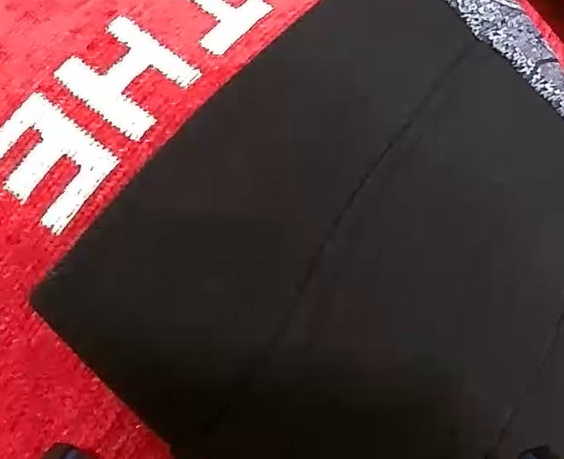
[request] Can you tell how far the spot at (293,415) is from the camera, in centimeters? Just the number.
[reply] 13.0
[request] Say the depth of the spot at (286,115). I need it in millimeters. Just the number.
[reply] 145
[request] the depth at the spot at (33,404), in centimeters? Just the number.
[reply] 12.0
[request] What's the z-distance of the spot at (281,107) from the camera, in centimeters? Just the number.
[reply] 14.5
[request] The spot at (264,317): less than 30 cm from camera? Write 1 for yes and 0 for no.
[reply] 1
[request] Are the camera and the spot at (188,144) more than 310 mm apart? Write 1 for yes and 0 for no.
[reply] 0
